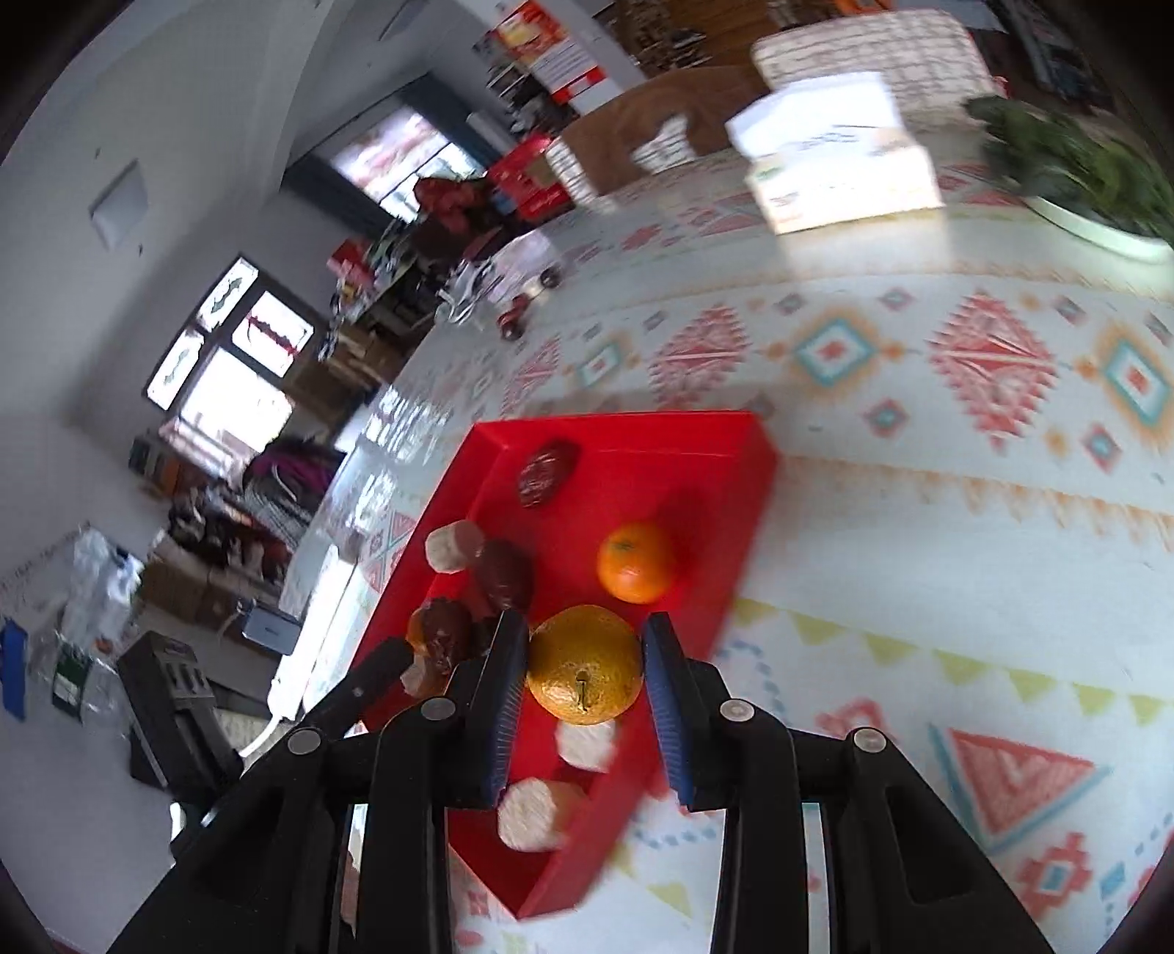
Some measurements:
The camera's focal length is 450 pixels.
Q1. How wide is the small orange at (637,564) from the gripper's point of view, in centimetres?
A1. about 3 cm

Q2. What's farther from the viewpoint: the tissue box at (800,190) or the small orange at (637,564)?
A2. the tissue box

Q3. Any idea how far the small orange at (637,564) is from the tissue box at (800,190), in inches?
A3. about 11 in

